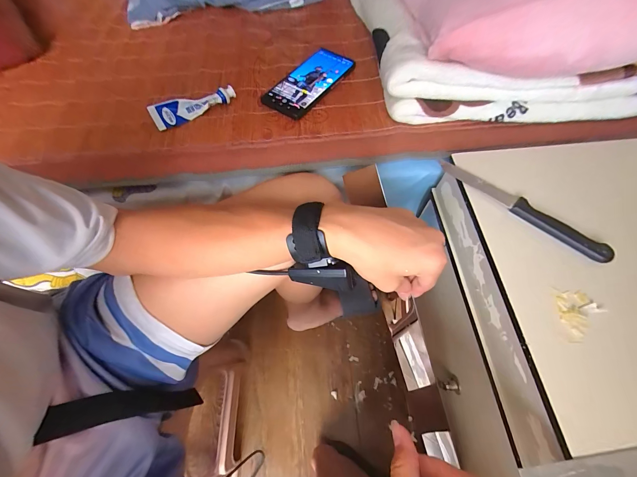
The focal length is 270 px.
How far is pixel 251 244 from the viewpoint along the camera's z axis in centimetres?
25.6

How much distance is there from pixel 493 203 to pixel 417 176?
0.113m

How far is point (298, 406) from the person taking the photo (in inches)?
27.22

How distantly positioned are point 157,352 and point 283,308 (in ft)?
1.457

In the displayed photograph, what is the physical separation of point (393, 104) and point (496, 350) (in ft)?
1.081

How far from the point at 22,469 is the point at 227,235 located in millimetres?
272

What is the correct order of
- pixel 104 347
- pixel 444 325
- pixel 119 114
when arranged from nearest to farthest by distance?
1. pixel 104 347
2. pixel 444 325
3. pixel 119 114

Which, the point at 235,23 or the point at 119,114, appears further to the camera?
the point at 235,23

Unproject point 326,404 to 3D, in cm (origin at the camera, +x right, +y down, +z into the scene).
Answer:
(2.1, 42.7, 69.6)

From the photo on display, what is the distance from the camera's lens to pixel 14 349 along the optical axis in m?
0.228

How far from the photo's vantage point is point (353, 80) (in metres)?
0.447

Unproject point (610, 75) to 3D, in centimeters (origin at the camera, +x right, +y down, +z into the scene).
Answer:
(39.3, -21.9, 36.5)

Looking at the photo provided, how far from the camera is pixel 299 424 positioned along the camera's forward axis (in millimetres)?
673

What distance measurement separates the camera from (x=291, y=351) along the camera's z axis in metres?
0.745

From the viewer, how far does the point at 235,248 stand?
0.260 metres

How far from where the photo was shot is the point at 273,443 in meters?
0.655

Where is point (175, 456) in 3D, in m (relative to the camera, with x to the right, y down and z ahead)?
(-0.196, 0.299, 0.373)

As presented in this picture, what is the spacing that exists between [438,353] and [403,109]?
13.94 inches

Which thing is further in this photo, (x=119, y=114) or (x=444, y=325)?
(x=119, y=114)

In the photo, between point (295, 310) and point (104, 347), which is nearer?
point (104, 347)

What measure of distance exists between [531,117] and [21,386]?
659 millimetres

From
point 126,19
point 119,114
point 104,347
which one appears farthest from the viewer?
point 126,19

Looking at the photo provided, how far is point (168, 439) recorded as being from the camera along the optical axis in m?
0.375
